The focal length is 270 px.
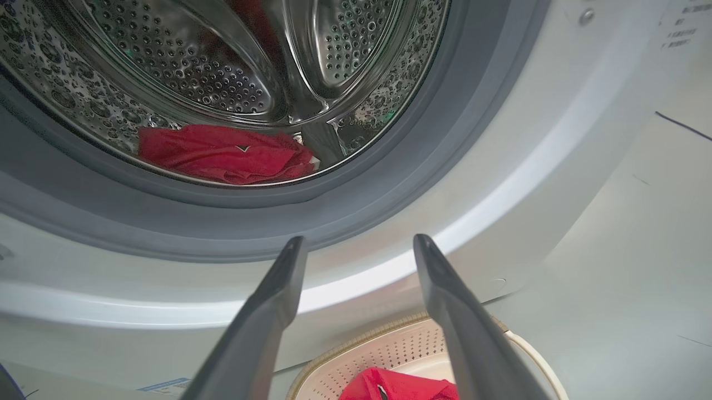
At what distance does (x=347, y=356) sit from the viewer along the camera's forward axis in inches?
11.40

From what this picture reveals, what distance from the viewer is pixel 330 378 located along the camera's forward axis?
309 millimetres

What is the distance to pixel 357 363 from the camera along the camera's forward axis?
0.307 metres

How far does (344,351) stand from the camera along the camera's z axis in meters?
0.284

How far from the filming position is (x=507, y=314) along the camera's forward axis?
464 mm

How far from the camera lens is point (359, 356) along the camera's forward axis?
298 millimetres

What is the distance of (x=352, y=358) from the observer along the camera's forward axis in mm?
295

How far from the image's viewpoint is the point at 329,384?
316 millimetres
